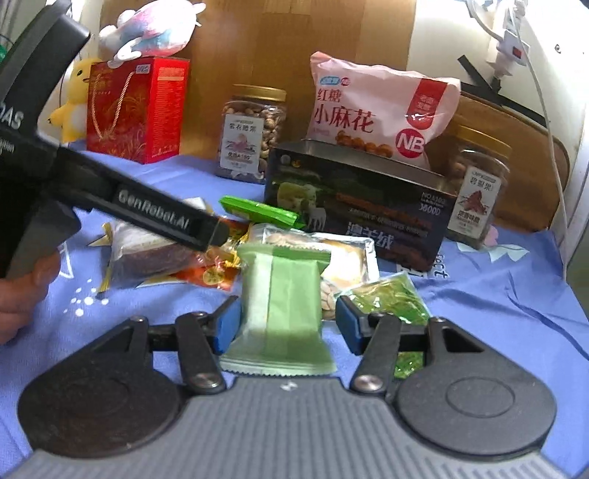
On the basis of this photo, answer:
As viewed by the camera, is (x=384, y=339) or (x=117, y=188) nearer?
(x=384, y=339)

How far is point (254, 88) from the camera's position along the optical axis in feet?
1.210

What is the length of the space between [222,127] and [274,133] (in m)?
0.083

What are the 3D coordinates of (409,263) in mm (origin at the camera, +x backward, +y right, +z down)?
(-265, 127, 28)

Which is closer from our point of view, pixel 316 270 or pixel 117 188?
pixel 117 188

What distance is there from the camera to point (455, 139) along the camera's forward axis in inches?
13.15

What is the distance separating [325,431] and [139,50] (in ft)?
1.729

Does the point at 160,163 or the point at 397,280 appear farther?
the point at 160,163

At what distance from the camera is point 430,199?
0.762 feet

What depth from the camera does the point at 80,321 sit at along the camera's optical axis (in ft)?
0.448

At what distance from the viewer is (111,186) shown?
97 mm

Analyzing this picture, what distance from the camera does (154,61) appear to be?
0.345 m

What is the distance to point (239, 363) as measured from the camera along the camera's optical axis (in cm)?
11.5

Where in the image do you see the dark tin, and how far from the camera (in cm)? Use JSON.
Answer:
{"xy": [360, 210], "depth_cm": 26.7}

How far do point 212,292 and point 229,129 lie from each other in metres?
0.293

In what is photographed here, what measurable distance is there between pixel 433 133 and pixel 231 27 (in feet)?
1.341

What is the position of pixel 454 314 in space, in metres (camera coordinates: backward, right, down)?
(-0.200, 0.146, 0.068)

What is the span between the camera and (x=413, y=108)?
339 mm
